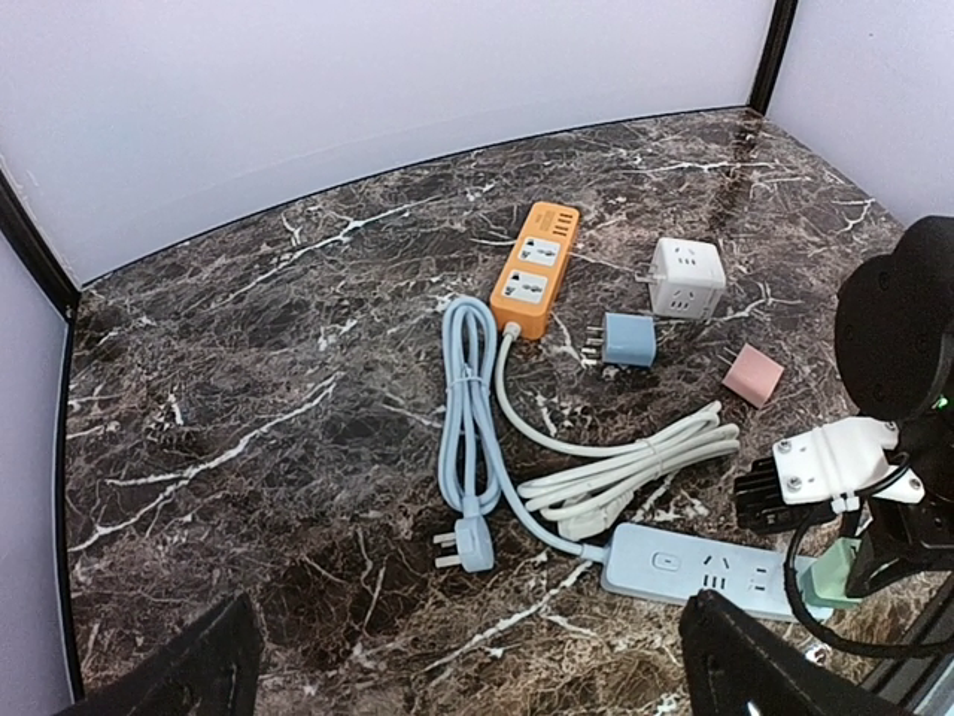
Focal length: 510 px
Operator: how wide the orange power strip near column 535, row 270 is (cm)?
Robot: 5.3 cm
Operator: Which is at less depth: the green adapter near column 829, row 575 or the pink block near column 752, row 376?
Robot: the green adapter
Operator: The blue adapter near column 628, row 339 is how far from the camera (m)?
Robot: 0.406 m
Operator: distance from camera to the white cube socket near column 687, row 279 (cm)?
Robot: 41.0 cm
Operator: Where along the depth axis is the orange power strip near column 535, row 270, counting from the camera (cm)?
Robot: 45.0 cm
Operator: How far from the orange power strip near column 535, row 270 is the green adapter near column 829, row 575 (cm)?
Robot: 33.8 cm
